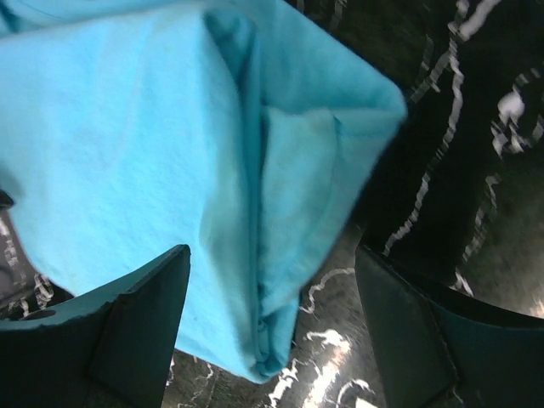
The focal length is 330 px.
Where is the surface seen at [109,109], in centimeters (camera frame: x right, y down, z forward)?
(-8.1, -4.8, 16.1)

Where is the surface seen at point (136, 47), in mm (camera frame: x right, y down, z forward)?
(-58, -67, 137)

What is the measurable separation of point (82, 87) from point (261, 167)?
10.9 centimetres

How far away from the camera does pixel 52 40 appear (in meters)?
0.171

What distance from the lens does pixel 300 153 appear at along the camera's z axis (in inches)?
4.71

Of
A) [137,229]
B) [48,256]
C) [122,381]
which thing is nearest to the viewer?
[122,381]

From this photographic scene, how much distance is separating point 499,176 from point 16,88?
25.0 centimetres

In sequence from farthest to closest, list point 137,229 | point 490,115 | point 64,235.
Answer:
1. point 64,235
2. point 137,229
3. point 490,115

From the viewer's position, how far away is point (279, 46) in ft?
0.425

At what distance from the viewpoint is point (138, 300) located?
92mm

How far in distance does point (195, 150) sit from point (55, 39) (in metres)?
0.110

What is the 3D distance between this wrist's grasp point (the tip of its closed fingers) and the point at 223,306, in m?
0.036

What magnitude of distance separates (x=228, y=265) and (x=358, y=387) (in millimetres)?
102

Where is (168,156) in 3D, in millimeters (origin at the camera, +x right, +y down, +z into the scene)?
(-46, -22, 145)

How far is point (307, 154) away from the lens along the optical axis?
0.388 ft

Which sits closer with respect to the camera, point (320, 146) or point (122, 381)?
point (122, 381)

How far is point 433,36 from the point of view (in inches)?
4.44

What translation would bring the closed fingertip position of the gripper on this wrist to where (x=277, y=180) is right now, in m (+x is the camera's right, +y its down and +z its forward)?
(0.003, -0.030, -0.018)

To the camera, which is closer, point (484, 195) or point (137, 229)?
point (484, 195)

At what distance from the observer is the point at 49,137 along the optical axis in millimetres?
193

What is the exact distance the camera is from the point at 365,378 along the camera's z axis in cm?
17.4

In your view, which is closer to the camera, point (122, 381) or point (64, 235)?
point (122, 381)

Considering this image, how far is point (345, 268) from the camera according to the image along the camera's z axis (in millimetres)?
158

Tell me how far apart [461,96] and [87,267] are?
0.737 feet

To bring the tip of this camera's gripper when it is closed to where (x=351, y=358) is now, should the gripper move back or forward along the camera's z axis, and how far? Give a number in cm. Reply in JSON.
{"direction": "forward", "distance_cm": 2.5}

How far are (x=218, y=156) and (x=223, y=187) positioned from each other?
0.043ft

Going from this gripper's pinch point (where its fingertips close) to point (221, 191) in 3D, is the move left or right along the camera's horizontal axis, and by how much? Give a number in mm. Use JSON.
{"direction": "left", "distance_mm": 20}
